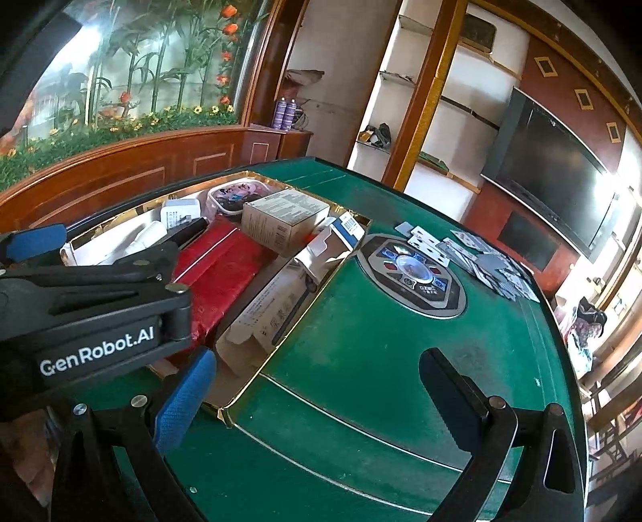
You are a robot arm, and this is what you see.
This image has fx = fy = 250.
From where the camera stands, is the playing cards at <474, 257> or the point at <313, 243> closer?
The point at <313, 243>, by the look of it.
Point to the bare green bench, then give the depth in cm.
<361, 361>, 20.3 cm
